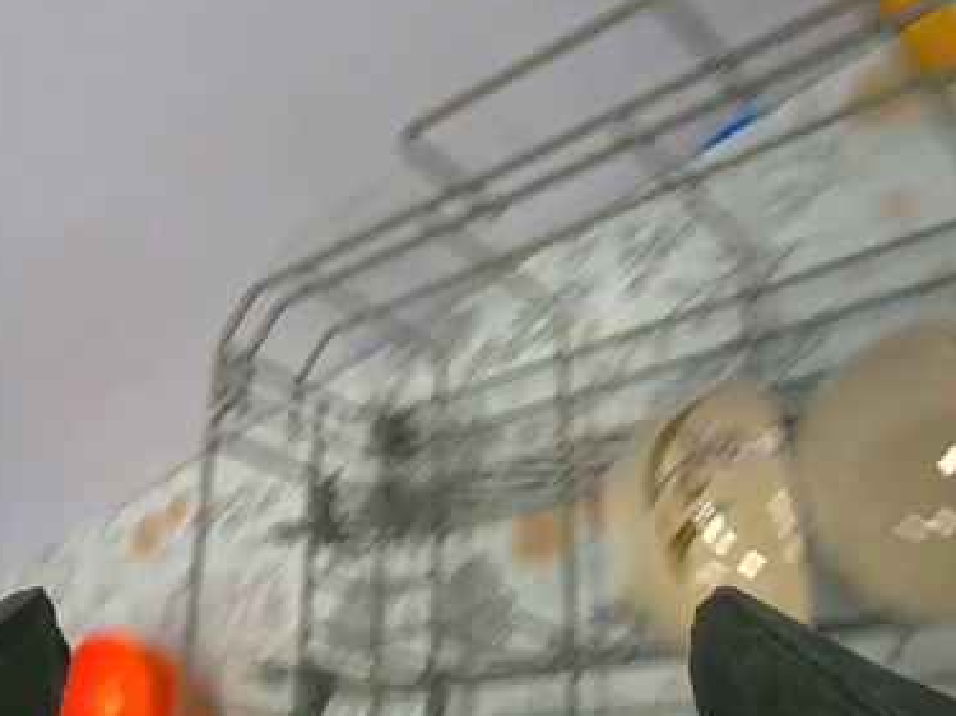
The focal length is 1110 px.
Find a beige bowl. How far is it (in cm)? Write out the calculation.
Position in the image: (906, 472)
Opposite edges: (874, 346), (943, 620)
Size in pixels = sqrt((943 - 874)**2 + (620 - 346)**2) = 283 px
True size ~ 9.9 cm
Distance from the camera = focal length * true size / size in pixels = 1110 * 9.9 / 283 = 38.8 cm
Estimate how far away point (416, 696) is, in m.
0.66
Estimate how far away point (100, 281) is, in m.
0.67
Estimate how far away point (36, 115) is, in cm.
55.1
